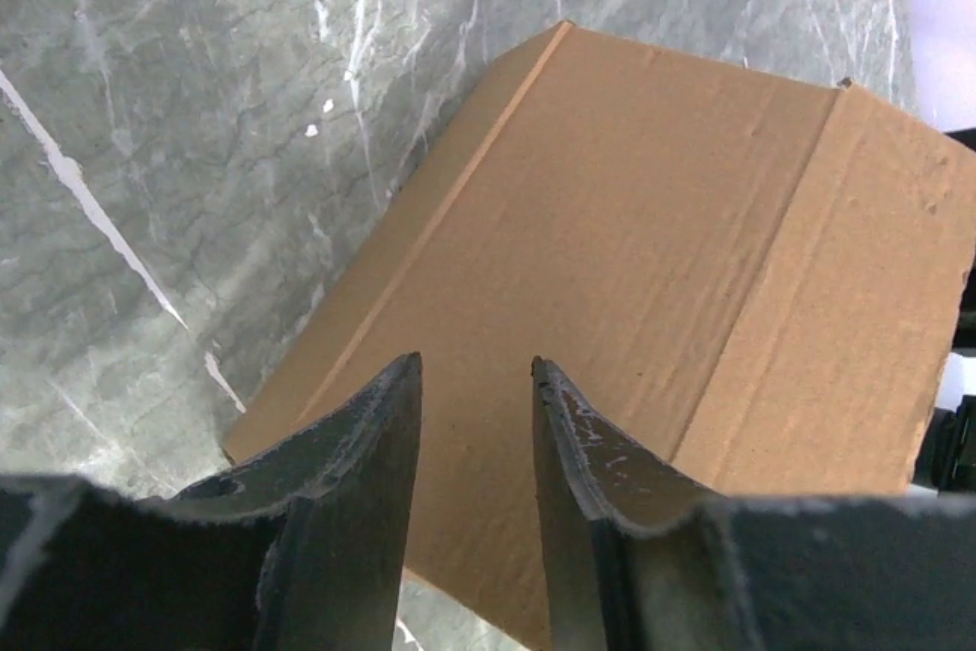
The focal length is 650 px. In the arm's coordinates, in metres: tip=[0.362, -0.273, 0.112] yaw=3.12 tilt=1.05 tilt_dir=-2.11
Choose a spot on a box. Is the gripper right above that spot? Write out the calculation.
Box: pixel (684, 222)
Where the gripper would land: (347, 343)
Gap right in the image ≈ 0.065 m
Gap up in the image ≈ 0.036 m
Image right, in the arm's axes = (cos(yaw), sin(yaw)) = (cos(3.12), sin(3.12)) = (-1.000, 0.022)
Image up, in the arm's axes = (-sin(yaw), cos(yaw)) = (-0.022, -1.000)
Move = gap right × image right + gap up × image up = 0.065 × (-1.000, 0.022) + 0.036 × (-0.022, -1.000) = (-0.066, -0.035) m
Goal = tip + move = (0.362, -0.273) + (-0.066, -0.035) = (0.296, -0.308) m
Distance to move = √((-0.066)² + (-0.035)²) = 0.075 m
Lined up (within 0.02 m)? 0.075 ≥ 0.02, so no
